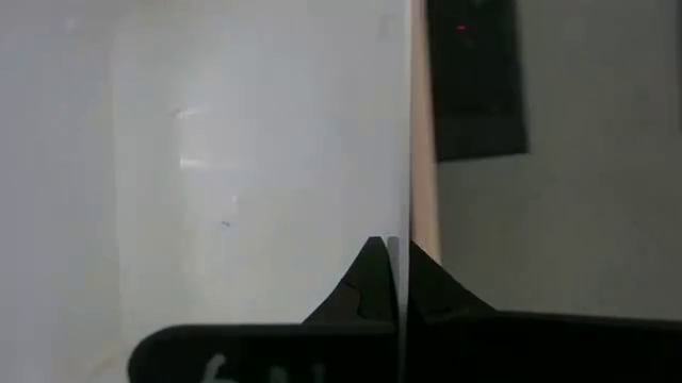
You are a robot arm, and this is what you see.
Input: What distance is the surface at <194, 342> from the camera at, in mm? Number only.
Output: 35
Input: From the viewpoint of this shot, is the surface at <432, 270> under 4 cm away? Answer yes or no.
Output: no
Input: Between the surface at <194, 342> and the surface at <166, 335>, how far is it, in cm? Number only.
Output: 0.3
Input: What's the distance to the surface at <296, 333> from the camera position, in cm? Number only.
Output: 3.5
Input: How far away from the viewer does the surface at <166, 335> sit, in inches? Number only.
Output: 1.4
